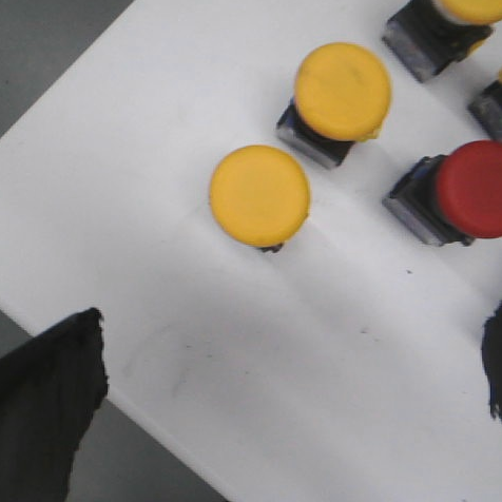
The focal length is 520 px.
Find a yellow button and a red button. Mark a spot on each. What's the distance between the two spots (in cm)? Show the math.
Yellow button: at (342, 90), depth ≈ 19.8 cm
Red button: at (482, 182), depth ≈ 19.9 cm
Difference across the image ≈ 6.4 cm
Depth difference = 19.9 − 19.8 = 0.1 cm
Total distance = √(difference across the image² + depth difference²) = √(6.4² + 0.1²) = 6.4 cm
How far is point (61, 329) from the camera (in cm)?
8.8
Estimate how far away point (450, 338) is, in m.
0.268
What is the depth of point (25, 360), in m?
0.076
